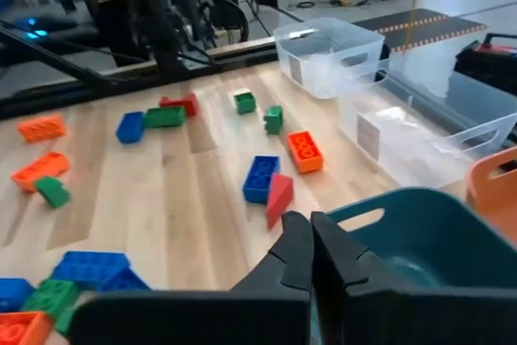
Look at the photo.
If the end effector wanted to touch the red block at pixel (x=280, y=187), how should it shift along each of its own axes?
left 0.7 centimeters; down 7.8 centimeters; forward 22.4 centimeters
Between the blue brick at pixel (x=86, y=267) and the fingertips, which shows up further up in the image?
the fingertips
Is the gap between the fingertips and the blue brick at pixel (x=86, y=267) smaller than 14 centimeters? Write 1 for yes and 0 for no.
0
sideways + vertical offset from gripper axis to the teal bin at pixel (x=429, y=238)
right 12.1 centimeters; down 9.0 centimeters
